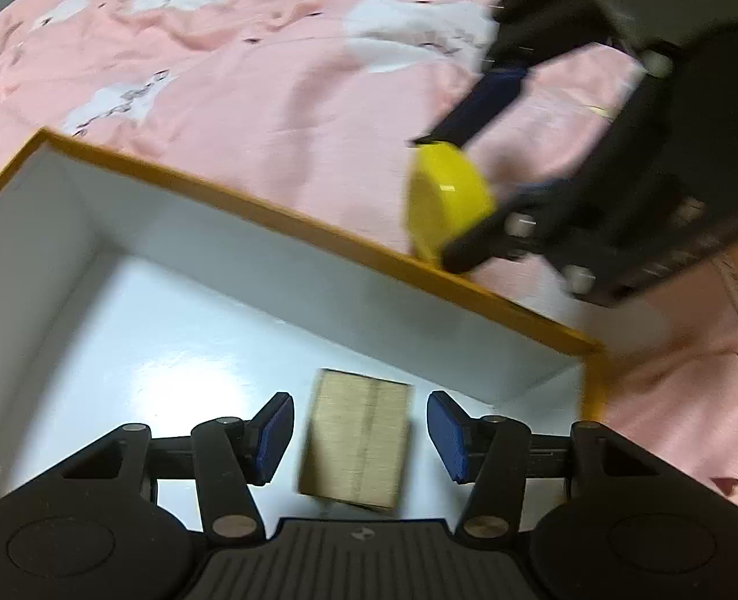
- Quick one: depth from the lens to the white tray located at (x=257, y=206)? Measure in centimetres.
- 16.7 centimetres
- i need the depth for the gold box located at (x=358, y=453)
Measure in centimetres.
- 17.9 centimetres
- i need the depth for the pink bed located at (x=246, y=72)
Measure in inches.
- 10.0 inches
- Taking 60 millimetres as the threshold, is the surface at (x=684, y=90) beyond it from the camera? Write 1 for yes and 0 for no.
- 1
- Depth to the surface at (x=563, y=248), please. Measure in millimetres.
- 118 millimetres
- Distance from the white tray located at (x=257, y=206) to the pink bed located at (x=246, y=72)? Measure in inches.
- 5.9 inches
